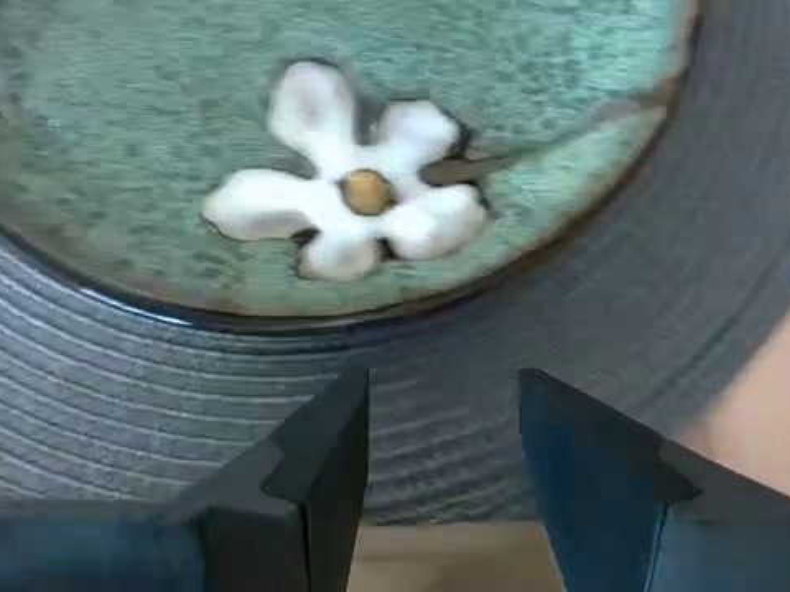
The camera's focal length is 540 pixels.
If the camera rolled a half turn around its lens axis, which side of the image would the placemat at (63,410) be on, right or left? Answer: right
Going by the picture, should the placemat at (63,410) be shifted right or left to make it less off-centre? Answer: right
